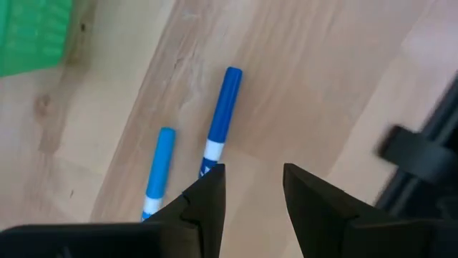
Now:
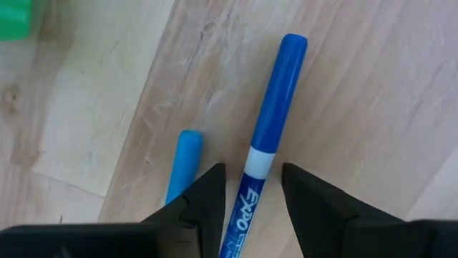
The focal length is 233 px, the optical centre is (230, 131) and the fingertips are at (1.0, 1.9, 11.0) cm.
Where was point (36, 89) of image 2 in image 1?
[62, 98]
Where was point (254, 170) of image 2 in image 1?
[210, 154]
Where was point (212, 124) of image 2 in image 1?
[182, 123]
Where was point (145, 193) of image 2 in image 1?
[134, 172]
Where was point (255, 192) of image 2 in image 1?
[209, 166]
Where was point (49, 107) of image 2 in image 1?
[68, 111]
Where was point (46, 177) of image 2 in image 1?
[64, 160]
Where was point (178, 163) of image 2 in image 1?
[158, 150]
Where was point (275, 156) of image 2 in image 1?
[225, 145]
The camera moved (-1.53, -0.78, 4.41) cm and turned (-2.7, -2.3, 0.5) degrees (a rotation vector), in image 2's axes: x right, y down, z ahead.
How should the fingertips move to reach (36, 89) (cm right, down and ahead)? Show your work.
Match in image 1: (62, 98)
Lens distortion: small
With the camera's turn undone = (62, 98) rotated by (2.7, 2.3, -0.5) degrees = (74, 89)
Shift in x = 74 - 36 = 38 px
Pixels from centre = 74 - 230 = -156 px
Depth = (focal length · move right - pixels from centre · move ahead) / shift = (233 · (-1.53) - (-156) · 4.41) / 38 = (-356.49 - (-687.96)) / 38 = 331.47 / 38 = 8.7 cm
Right of the camera = (x - centre x) · depth / focal length = (36 - 230) · 8.7 / 233 = -7.2 cm
Down from the camera = (y - centre y) · depth / focal length = (89 - 131) · 8.7 / 233 = -1.6 cm
From the fingertips = (right, down, depth) - fingertips = (-7.2, -1.6, 8.7) - (1.0, 1.9, 11.0) = (-8.2, -3.5, -2.3) cm
Would closing now pinch that exact spot? no
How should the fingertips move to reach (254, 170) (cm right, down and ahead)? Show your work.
Match in image 1: (210, 154)
Lens distortion: small
With the camera's turn undone = (210, 154) rotated by (2.7, 2.3, -0.5) degrees = (220, 143)
Shift in x = 220 - 254 = -34 px
Pixels from centre = 220 - 230 = -10 px
Depth = (focal length · move right - pixels from centre · move ahead) / shift = (233 · (-1.53) - (-10) · 4.41) / (-34) = (-356.49 - (-44.1)) / (-34) = -312.39 / (-34) = 9.2 cm
Right of the camera = (x - centre x) · depth / focal length = (254 - 230) · 9.2 / 233 = 0.9 cm
Down from the camera = (y - centre y) · depth / focal length = (170 - 131) · 9.2 / 233 = 1.5 cm
From the fingertips = (right, down, depth) - fingertips = (0.9, 1.5, 9.2) - (1.0, 1.9, 11.0) = (-0.1, -0.4, -1.8) cm
Would closing now pinch that exact spot? yes
